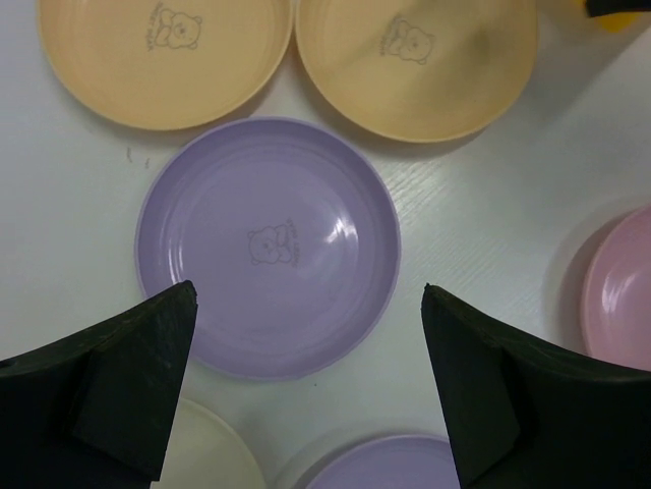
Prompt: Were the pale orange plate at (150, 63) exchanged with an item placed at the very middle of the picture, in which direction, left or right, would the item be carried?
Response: Left.

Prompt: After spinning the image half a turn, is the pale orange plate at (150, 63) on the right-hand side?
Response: Yes.

